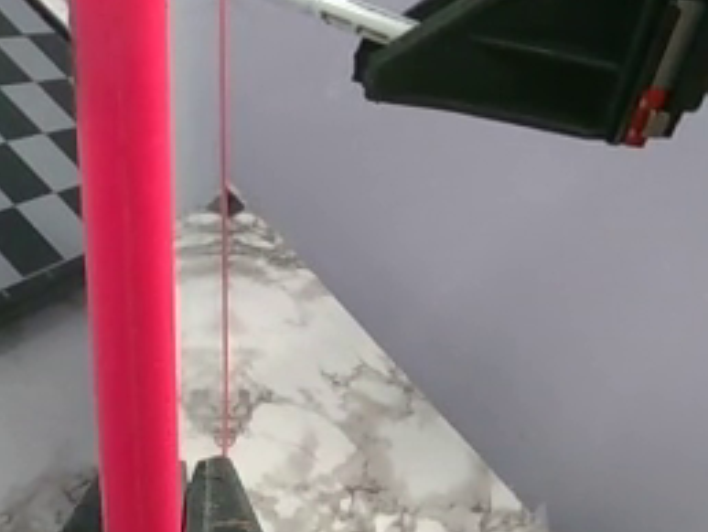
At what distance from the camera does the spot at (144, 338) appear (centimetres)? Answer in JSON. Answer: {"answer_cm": 7.6}
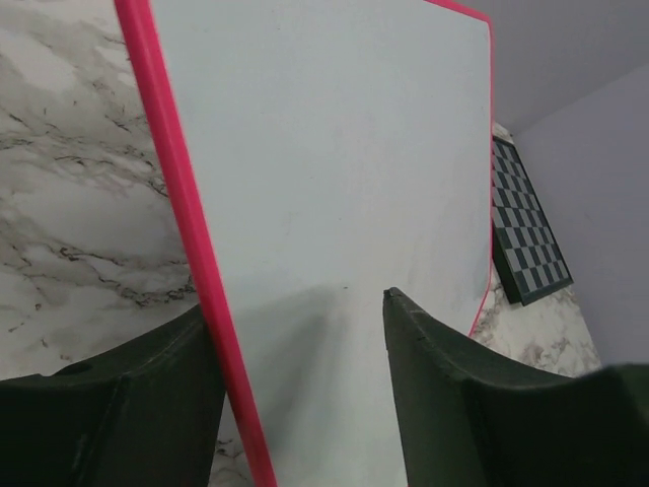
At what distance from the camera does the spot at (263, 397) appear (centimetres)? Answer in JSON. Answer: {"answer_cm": 12.4}
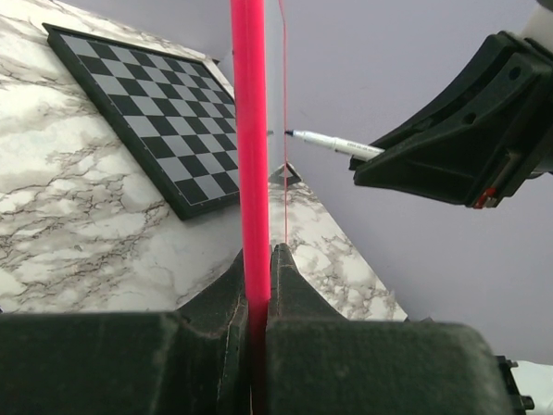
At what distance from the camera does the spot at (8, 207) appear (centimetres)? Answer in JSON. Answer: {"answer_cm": 29.6}
